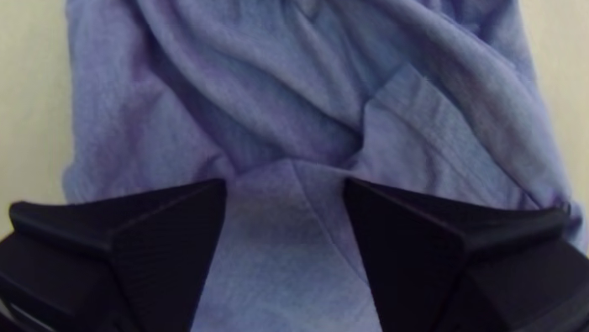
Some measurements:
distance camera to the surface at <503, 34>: 0.116m
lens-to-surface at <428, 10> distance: 0.099m
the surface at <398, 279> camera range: 0.072m
